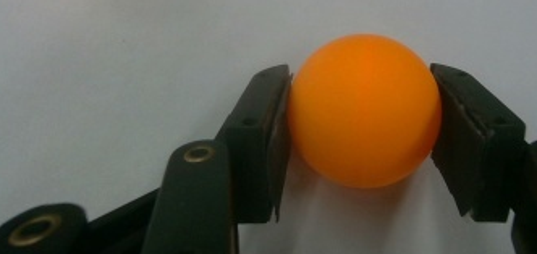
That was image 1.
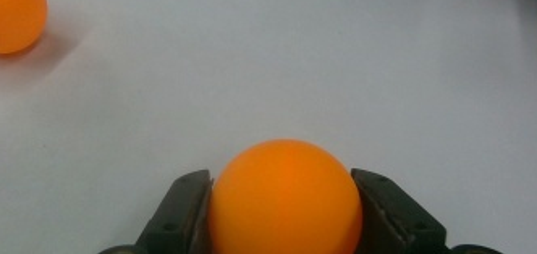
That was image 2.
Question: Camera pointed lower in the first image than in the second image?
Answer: yes

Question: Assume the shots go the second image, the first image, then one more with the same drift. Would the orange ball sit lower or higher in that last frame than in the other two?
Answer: higher

